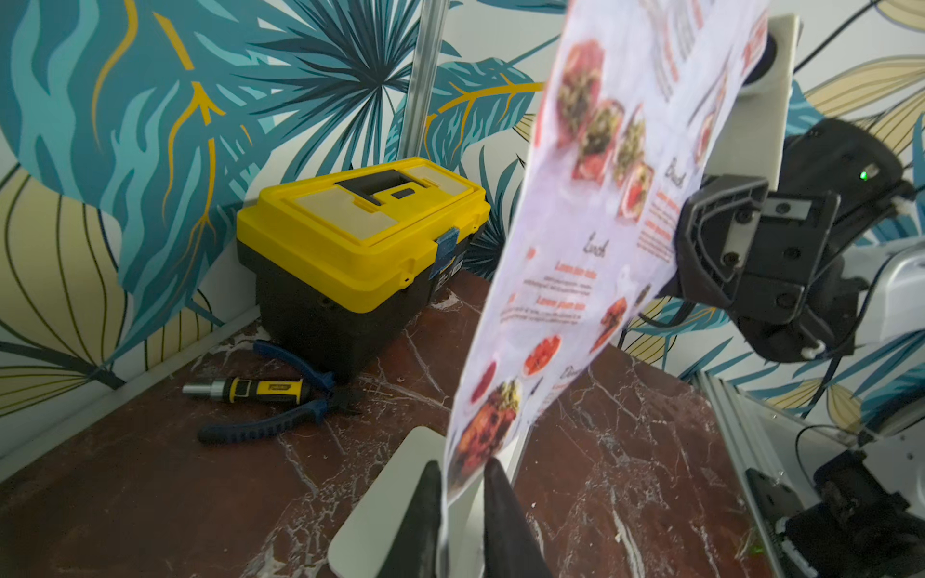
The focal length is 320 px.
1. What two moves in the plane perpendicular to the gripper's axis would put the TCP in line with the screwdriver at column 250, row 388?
It's 22.0 centimeters to the left and 15.2 centimeters down in the gripper's frame.
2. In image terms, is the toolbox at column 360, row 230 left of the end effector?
Yes.
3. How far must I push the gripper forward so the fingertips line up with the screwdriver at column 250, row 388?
The screwdriver at column 250, row 388 is 19.4 centimeters ahead.
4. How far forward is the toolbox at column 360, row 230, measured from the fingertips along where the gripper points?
26.1 centimeters or so.
